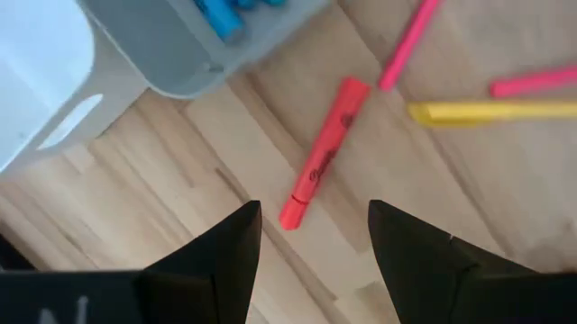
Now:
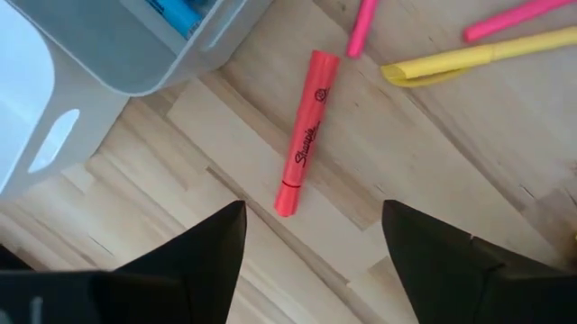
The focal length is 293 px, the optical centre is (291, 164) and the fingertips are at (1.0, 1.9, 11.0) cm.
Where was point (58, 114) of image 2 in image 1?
[84, 98]
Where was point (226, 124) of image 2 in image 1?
[244, 129]
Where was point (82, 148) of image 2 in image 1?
[91, 131]
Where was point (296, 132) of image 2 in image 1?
[315, 151]
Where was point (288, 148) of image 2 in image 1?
[303, 164]
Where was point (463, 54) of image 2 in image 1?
[487, 107]
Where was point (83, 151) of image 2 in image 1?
[91, 133]
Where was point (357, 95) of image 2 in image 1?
[379, 125]
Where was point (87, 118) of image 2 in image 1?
[107, 102]
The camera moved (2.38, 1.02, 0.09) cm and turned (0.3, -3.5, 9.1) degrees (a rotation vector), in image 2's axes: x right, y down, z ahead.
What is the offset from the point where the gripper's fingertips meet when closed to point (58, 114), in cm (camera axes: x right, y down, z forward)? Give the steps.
Match in image 1: (84, 98)
Lens distortion: small
Corrected for the turn = (84, 98) rotated by (-0.3, 3.5, -9.1) degrees = (103, 133)
Disparity in x = 103 − 58 = 45 px
Pixels from centre = 103 − 291 = -188 px
Depth = (focal length × move right − pixels from centre × move ahead) / disparity = (293 × 2.38 − (-188) × 0.09) / 45 = (697.34 − (-16.92)) / 45 = 714.26 / 45 = 15.9 cm
Right of the camera ≈ -12.8 cm
Down from the camera ≈ -2.8 cm
Offset = (right, down, depth) − fingertips = (-12.8, -2.8, 15.9) − (1.0, 1.9, 11.0) = (-13.8, -4.7, 4.9) cm
Between the fingers? no
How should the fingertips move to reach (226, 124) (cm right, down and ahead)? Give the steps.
Match in image 1: (244, 129)
Lens distortion: small
Corrected for the turn = (244, 129) rotated by (-0.3, 3.5, -9.1) degrees = (257, 137)
Disparity in x = 257 − 226 = 31 px
Pixels from centre = 257 − 291 = -34 px
Depth = (focal length × move right − pixels from centre × move ahead) / disparity = (293 × 2.38 − (-34) × 0.09) / 31 = (697.34 − (-3.06)) / 31 = 700.4 / 31 = 22.6 cm
Right of the camera = (x − centre x) × depth / focal length = (226 − 291) × 22.6 / 293 = -5.0 cm
Down from the camera = (y − centre y) × depth / focal length = (124 − 164) × 22.6 / 293 = -3.1 cm
Offset = (right, down, depth) − fingertips = (-5.0, -3.1, 22.6) − (1.0, 1.9, 11.0) = (-6.0, -5.0, 11.6) cm
Between the fingers? no
